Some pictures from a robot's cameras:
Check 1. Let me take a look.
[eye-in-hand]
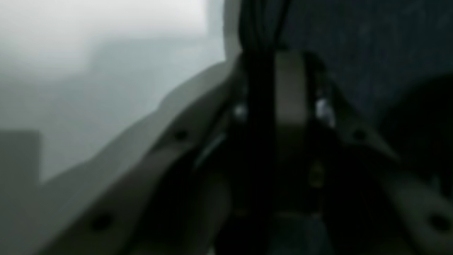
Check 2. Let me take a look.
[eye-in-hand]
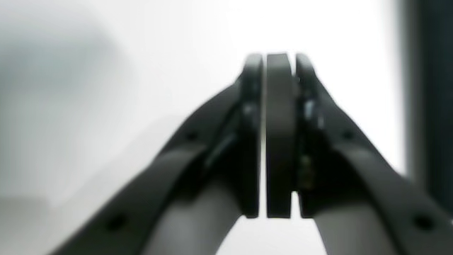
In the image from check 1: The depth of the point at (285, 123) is 9.5 cm.
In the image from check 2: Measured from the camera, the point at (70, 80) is 18.4 cm away.
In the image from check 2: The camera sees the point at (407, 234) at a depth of 6.0 cm.
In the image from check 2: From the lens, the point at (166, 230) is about 7.0 cm away.
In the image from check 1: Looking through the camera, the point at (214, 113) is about 9.4 cm away.
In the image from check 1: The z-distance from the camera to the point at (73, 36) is 12.2 cm.
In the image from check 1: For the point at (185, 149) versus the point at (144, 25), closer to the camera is the point at (185, 149).
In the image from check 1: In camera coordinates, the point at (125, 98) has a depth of 12.7 cm.
